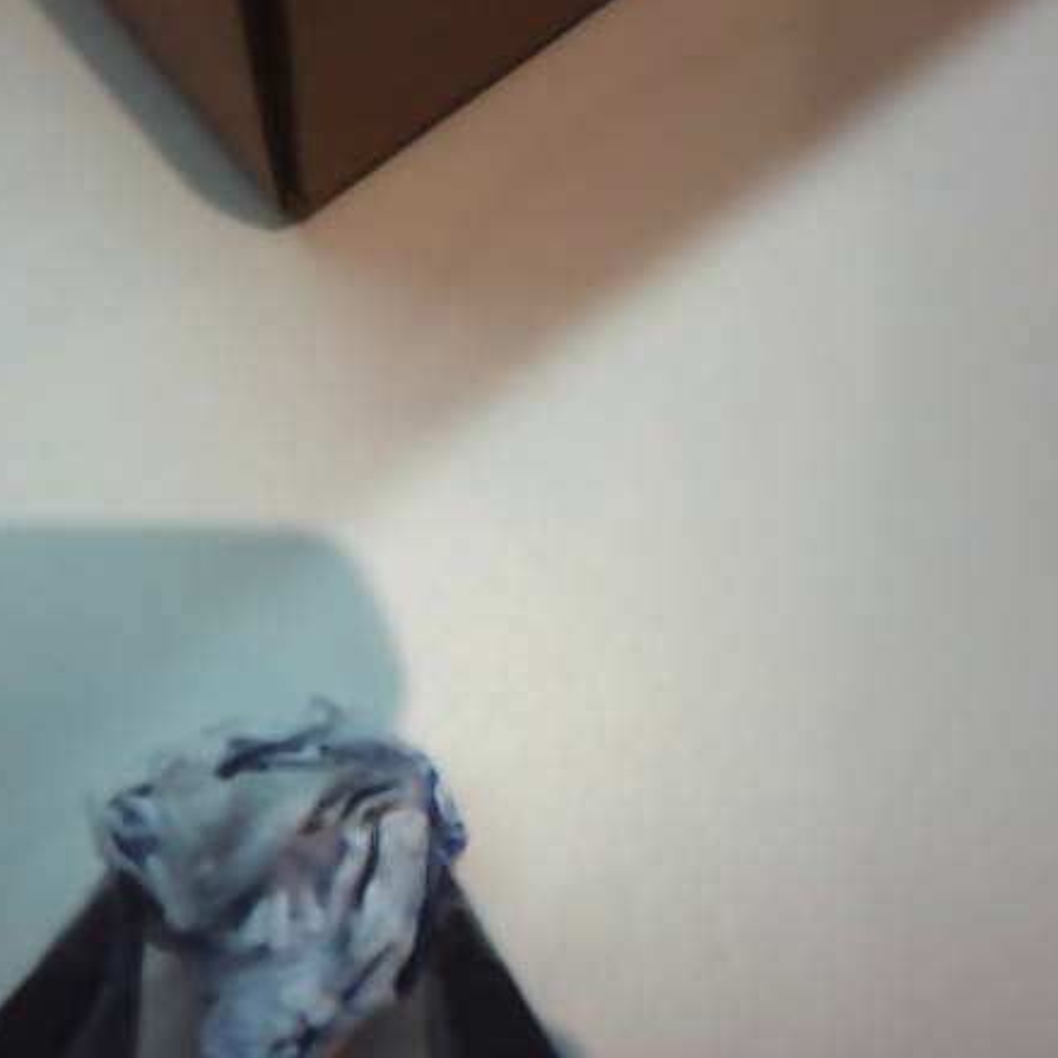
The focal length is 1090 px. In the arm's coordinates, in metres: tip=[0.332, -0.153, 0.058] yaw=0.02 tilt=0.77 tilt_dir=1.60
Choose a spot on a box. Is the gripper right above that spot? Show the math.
Box: pixel (321, 27)
Spot straight below the gripper: (310, 889)
Error right in the picture ≈ 0.002 m
Error up in the picture ≈ 0.079 m
Picture right, in the arm's axes = (cos(yaw), sin(yaw)) = (cos(0.02), sin(0.02)) = (1.000, 0.020)
Picture up, in the arm's axes = (-sin(yaw), cos(yaw)) = (-0.020, 1.000)
Move = error right × picture right + error up × picture up = 0.002 × (1.000, 0.020) + 0.079 × (-0.020, 1.000) = (0.000, 0.079) m
Goal = tip + move = (0.332, -0.153) + (0.000, 0.079) = (0.332, -0.074) m
Length of the move = √(0.000² + 0.079²) = 0.079 m
Lined up (within 0.02 m)? 0.079 ≥ 0.02, so no
